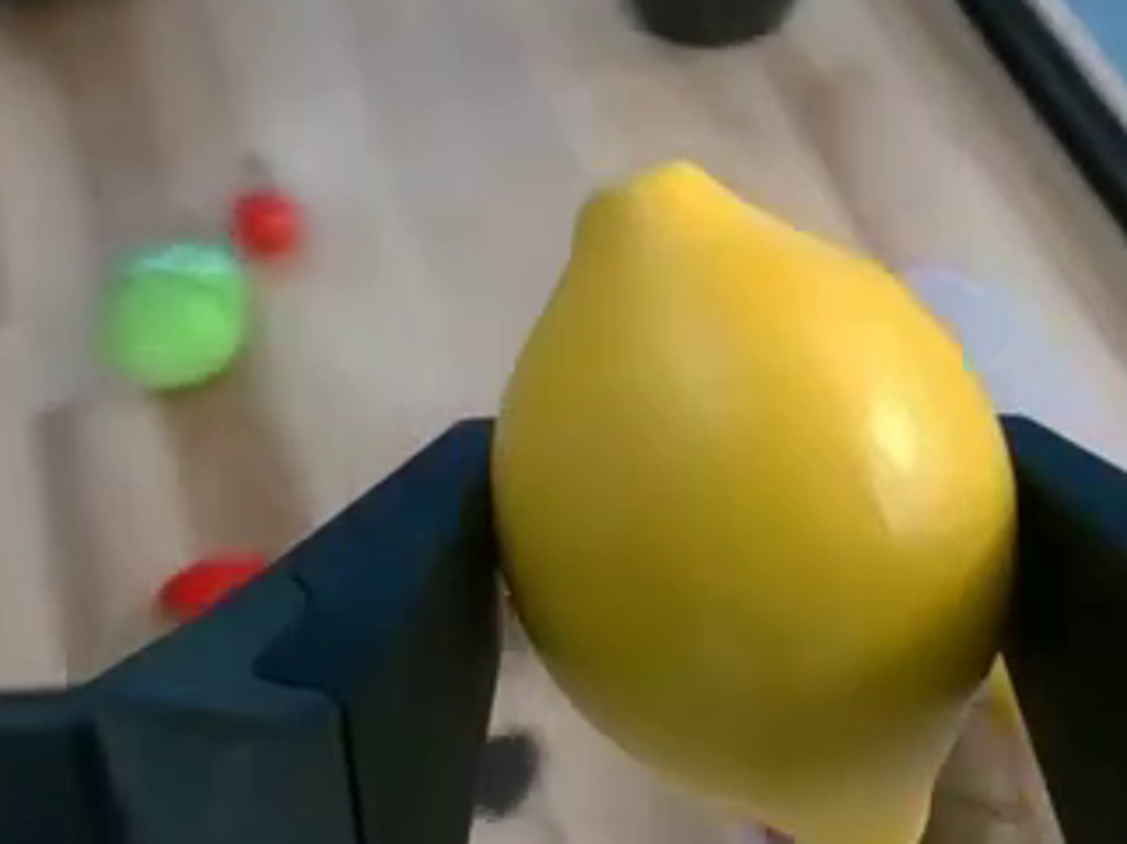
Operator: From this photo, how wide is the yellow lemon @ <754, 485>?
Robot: roughly 44mm
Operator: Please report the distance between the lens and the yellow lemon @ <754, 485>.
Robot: roughly 83mm
